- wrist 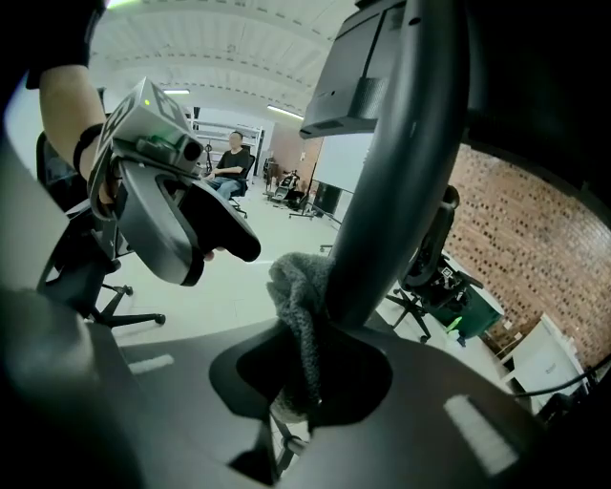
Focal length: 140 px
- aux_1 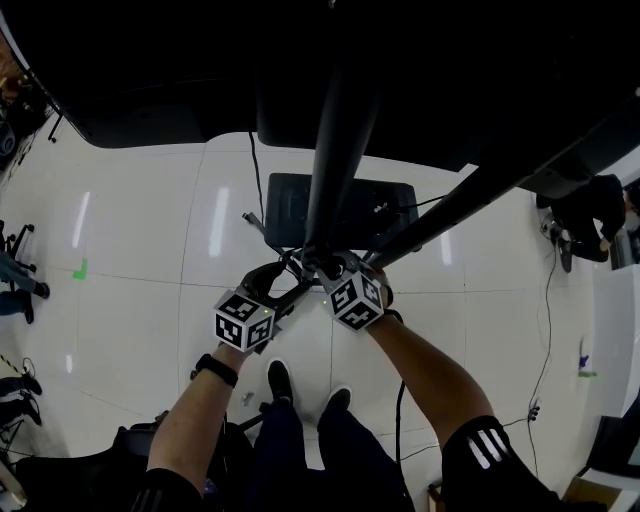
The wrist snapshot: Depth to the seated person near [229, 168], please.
5.7 feet
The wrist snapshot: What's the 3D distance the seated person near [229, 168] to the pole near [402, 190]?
7.4 feet
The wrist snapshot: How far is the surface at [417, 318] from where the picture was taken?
3.4 feet
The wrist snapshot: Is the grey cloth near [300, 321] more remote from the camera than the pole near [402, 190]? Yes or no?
yes
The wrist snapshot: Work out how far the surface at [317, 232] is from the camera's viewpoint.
8.4 feet
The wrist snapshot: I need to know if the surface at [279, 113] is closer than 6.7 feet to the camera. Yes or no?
no
